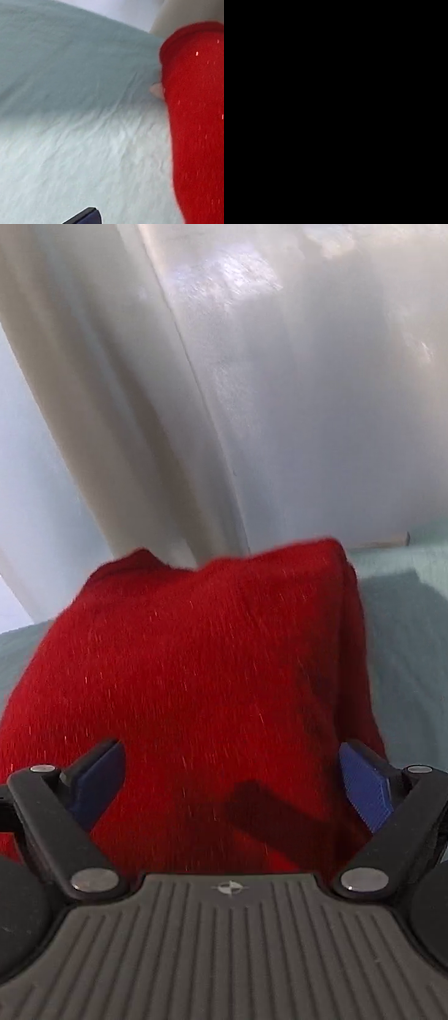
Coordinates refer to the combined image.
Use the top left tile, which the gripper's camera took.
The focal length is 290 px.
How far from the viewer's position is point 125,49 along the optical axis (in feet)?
1.358

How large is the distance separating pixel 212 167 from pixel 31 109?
7.21 inches

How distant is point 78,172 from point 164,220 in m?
0.080

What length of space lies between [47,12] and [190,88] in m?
0.299

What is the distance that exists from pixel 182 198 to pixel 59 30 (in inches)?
12.37

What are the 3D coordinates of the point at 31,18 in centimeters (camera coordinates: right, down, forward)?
(-12.8, -14.2, 42.7)

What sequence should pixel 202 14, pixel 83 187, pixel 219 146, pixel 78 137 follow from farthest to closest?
pixel 202 14, pixel 78 137, pixel 83 187, pixel 219 146

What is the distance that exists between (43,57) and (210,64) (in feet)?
0.662

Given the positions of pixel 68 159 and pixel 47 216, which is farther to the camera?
pixel 68 159

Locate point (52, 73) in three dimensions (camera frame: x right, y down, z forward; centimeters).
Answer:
(-7.0, -4.4, 33.5)

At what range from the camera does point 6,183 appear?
0.705ft

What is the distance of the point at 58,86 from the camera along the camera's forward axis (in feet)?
1.047

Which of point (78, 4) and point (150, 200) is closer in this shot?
point (150, 200)

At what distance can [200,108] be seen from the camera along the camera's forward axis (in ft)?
0.727

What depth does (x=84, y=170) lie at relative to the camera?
0.240m

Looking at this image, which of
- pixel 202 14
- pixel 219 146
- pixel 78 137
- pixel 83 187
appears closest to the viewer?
pixel 219 146

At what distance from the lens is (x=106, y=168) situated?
0.813 feet

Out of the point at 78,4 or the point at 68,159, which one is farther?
the point at 78,4

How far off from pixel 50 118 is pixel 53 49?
131mm

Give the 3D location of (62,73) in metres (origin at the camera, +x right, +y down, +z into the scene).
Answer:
(-0.059, -0.045, 0.340)

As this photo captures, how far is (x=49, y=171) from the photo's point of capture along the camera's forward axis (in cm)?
23.3

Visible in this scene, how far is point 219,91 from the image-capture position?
0.223 metres

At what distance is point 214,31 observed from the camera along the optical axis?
312 mm
